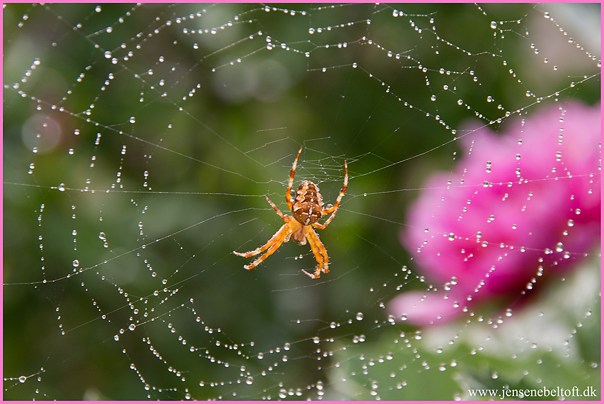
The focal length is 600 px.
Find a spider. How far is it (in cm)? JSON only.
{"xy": [301, 222], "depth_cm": 12.8}
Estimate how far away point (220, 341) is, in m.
0.13
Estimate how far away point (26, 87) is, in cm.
12.0
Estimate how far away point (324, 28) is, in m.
0.12
